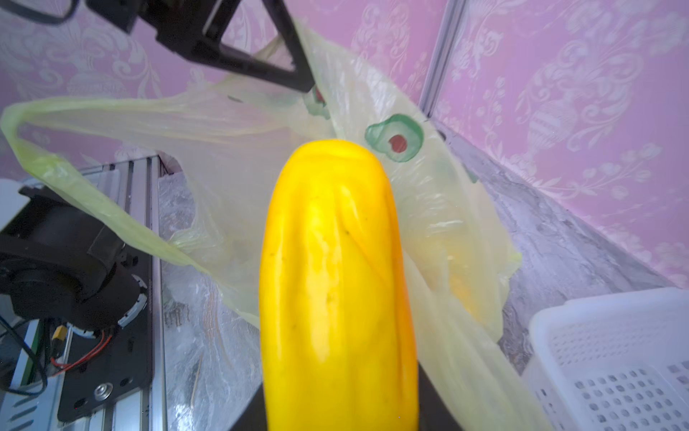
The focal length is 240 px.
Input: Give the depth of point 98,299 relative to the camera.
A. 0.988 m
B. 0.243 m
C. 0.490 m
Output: B
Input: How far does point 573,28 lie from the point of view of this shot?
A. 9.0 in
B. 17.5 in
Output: B
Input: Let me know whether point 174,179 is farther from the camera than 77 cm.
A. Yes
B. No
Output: B
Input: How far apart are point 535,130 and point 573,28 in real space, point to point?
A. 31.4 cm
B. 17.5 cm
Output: B
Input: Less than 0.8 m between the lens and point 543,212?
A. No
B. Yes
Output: B
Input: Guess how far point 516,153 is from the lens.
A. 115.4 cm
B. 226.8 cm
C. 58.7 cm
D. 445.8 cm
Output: C
